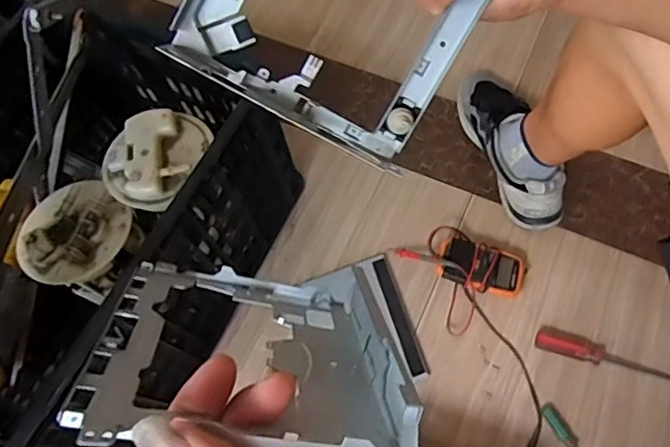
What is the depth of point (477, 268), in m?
0.759
